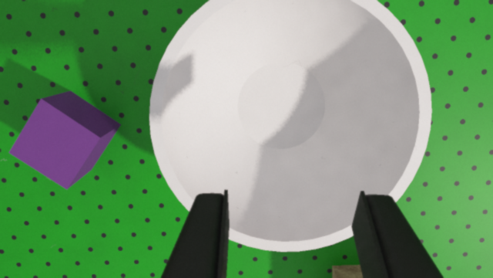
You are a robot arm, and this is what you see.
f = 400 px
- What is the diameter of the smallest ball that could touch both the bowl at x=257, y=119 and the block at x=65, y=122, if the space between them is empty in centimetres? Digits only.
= 2.7
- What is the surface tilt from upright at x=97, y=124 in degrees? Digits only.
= 0
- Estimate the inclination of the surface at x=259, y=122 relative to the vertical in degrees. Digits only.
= 90
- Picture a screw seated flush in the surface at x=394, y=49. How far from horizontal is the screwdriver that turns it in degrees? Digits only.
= 12
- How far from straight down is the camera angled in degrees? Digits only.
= 13
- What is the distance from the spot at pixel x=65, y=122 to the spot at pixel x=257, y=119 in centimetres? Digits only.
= 7.7
